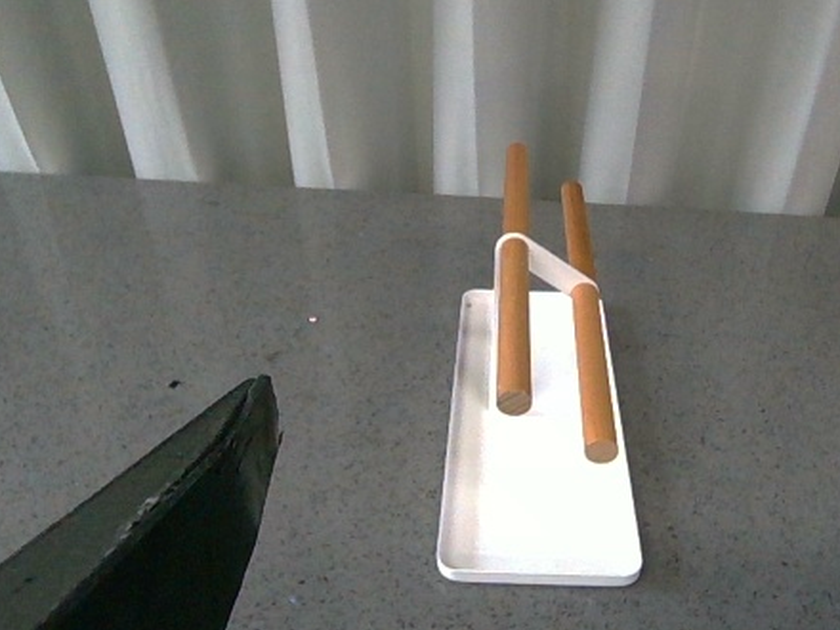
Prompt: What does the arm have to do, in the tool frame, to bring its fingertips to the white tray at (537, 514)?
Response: Right by 0.3 inches, then down by 10.4 inches, then forward by 8.3 inches

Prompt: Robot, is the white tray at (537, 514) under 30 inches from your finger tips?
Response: Yep

